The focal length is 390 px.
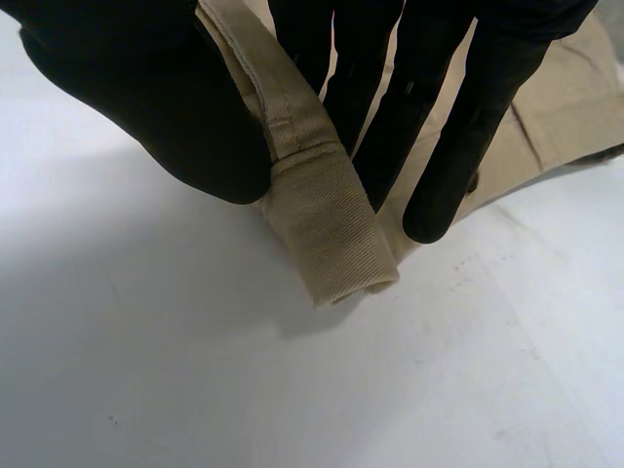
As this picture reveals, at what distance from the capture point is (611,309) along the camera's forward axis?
22.4cm

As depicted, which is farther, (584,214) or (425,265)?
(584,214)

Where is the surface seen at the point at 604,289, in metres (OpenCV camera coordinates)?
(0.180, 0.035, 0.231)

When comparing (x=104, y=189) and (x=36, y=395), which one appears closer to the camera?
(x=36, y=395)

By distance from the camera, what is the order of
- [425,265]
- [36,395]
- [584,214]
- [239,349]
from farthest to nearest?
[584,214], [425,265], [239,349], [36,395]

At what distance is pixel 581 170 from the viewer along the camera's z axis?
294 millimetres

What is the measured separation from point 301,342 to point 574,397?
0.140 m

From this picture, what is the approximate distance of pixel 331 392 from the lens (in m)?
0.125

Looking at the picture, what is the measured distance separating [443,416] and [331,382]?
0.154 ft

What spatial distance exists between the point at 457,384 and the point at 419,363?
19mm

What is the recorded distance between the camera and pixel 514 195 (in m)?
0.232

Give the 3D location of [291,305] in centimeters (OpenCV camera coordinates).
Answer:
(-0.6, 2.6, 13.2)

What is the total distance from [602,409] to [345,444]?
143mm

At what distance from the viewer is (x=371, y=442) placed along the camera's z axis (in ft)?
0.404

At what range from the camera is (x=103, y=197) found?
0.121m

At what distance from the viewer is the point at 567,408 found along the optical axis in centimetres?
17.1

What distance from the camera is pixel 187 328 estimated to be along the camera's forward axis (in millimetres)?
115
